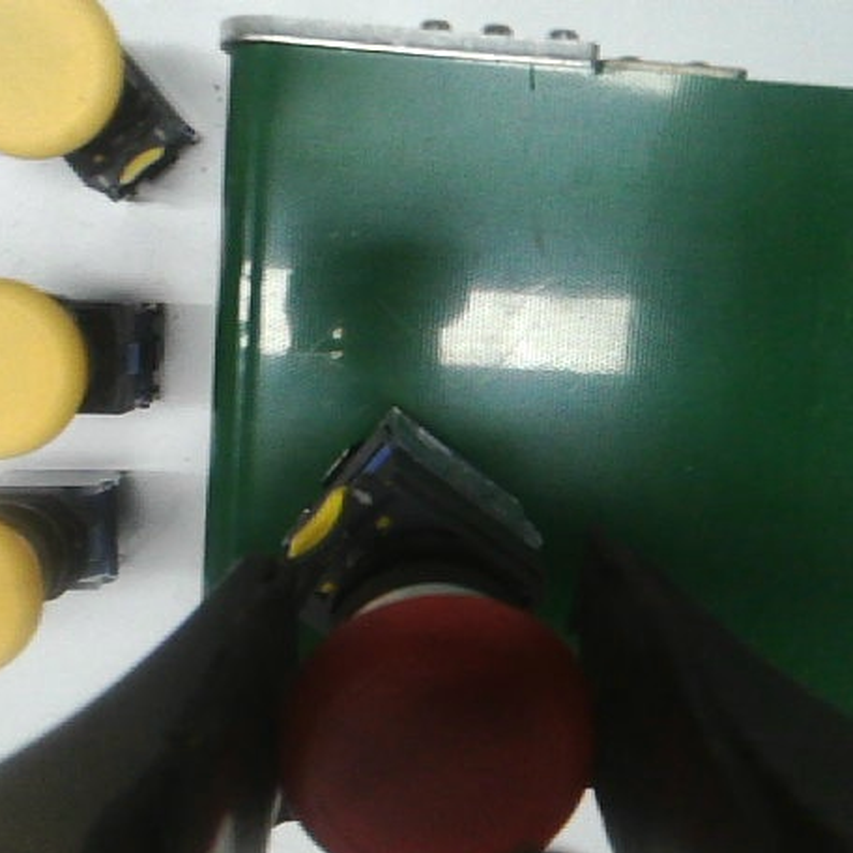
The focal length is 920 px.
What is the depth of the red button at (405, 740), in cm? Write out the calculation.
True size ≈ 3.7 cm
Edge pixels: (283, 740), (592, 740)
Size in the image = 592 - 283 = 309 px
Distance = focal length * true size / size in the image = 920 * 3.7 / 309 = 11.0 cm
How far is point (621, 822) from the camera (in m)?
0.107
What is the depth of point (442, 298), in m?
0.202
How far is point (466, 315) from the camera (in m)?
0.202
